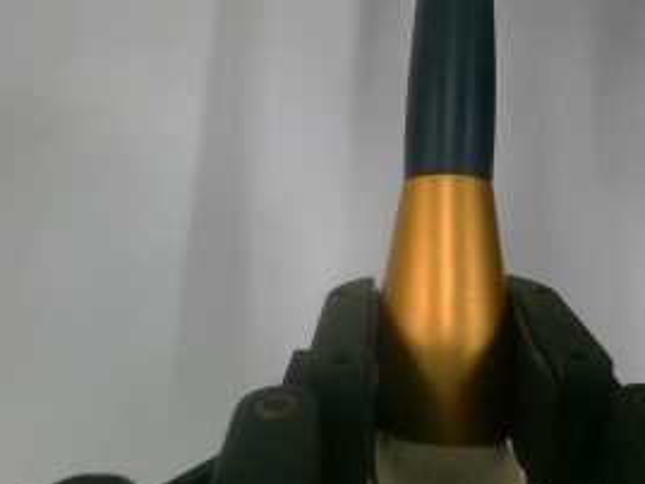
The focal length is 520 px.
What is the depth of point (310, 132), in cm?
18.7
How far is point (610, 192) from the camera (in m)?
0.200
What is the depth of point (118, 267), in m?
0.167
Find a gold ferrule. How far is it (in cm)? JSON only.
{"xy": [447, 360], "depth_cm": 7.7}
